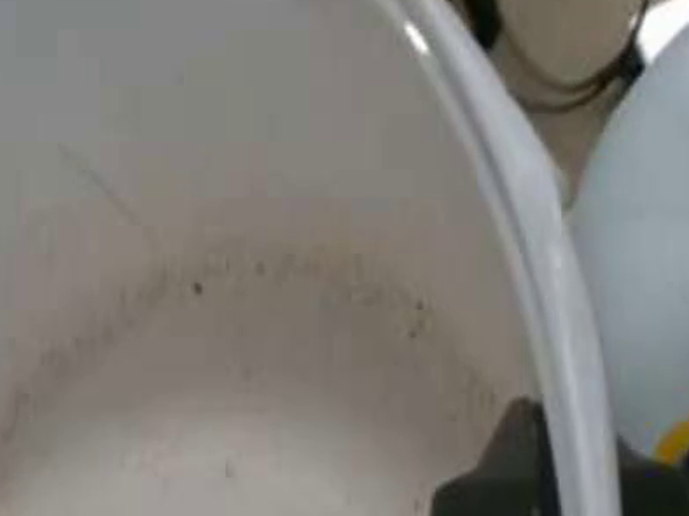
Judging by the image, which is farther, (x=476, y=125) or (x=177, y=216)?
(x=177, y=216)

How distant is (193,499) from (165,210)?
0.178 ft

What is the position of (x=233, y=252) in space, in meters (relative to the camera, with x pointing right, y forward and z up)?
(-0.027, 0.218, 0.000)

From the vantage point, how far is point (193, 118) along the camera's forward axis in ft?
0.680

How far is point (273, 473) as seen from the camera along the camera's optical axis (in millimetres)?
214

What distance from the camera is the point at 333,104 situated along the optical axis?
0.184 meters

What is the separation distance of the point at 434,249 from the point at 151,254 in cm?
8.1

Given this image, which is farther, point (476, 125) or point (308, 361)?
point (308, 361)

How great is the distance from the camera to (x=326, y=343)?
0.209 metres

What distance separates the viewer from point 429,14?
0.146m

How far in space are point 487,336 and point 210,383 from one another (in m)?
0.080

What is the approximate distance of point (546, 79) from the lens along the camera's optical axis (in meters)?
1.064

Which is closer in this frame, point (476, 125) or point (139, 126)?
point (476, 125)

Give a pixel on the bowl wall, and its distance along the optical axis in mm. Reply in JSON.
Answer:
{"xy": [76, 275], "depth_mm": 230}

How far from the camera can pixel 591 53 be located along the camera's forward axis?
3.479 ft

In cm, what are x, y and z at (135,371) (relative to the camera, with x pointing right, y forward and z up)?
(-5.3, 23.1, -2.3)

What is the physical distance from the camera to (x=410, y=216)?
18.2cm

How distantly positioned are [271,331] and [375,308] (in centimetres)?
3.1
